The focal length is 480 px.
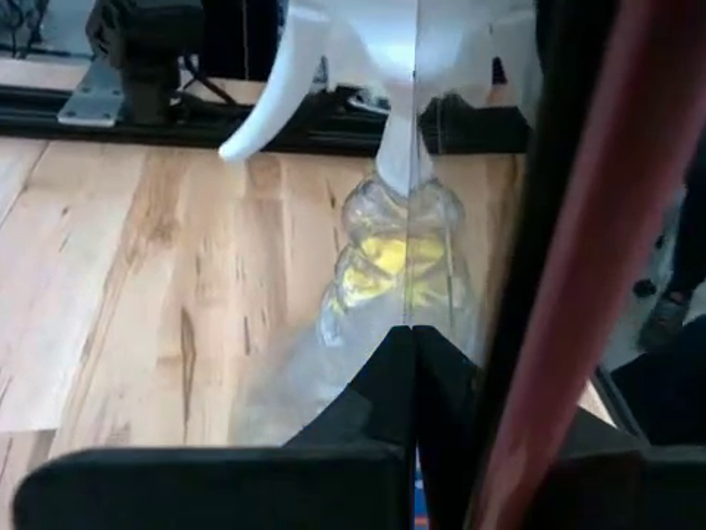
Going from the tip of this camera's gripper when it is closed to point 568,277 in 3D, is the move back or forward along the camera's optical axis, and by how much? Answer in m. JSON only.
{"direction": "back", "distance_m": 0.064}

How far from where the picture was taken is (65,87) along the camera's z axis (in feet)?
1.862

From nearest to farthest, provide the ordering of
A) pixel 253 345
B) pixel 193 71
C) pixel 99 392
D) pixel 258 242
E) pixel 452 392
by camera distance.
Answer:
pixel 452 392 < pixel 99 392 < pixel 253 345 < pixel 258 242 < pixel 193 71

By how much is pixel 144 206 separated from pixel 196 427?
234mm

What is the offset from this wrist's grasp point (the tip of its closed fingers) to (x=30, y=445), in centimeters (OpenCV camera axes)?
(-20.1, 8.2, 17.5)

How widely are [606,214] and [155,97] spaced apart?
1.763ft

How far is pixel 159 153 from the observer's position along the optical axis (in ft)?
1.699

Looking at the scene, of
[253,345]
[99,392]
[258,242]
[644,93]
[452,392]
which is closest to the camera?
[644,93]

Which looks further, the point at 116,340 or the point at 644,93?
the point at 116,340

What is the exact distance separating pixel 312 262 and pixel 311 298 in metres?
0.043

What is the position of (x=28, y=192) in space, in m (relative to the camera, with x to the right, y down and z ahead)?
(-0.285, -0.064, 0.444)

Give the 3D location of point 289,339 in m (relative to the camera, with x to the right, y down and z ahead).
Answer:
(-0.047, 0.055, 0.360)

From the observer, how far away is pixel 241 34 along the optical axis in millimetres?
765

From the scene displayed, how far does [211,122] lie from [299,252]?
0.212 metres

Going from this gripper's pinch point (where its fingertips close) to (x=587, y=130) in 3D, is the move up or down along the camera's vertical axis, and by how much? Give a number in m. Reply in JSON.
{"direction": "up", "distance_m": 0.032}

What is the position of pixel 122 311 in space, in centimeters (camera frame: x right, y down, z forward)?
(-16.6, 3.4, 36.0)

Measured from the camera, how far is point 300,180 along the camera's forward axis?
1.699ft

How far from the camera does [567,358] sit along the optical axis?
47 mm

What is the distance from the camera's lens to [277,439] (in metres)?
0.301

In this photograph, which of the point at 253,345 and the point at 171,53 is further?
the point at 171,53

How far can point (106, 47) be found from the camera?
0.462 meters

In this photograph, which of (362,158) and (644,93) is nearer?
(644,93)

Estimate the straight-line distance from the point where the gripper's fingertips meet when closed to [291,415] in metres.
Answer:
0.228

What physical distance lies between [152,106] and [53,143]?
0.103 meters

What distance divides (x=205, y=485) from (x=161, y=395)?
30.8 cm

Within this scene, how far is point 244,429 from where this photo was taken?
0.996 ft

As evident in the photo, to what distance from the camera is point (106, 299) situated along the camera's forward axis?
0.366 meters
